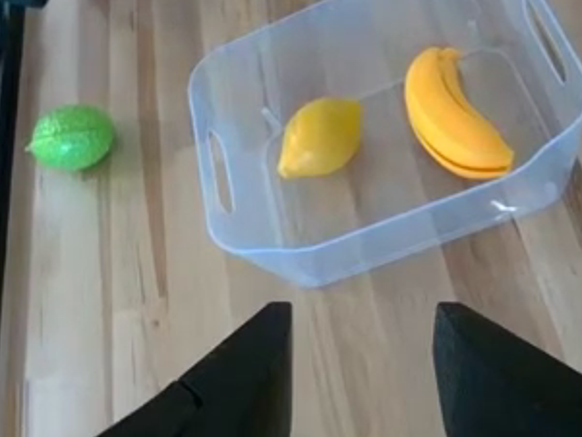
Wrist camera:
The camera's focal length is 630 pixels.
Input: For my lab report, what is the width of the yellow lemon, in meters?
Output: 0.047 m
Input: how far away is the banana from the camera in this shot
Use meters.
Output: 0.341 m
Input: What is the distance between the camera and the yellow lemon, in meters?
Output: 0.376 m
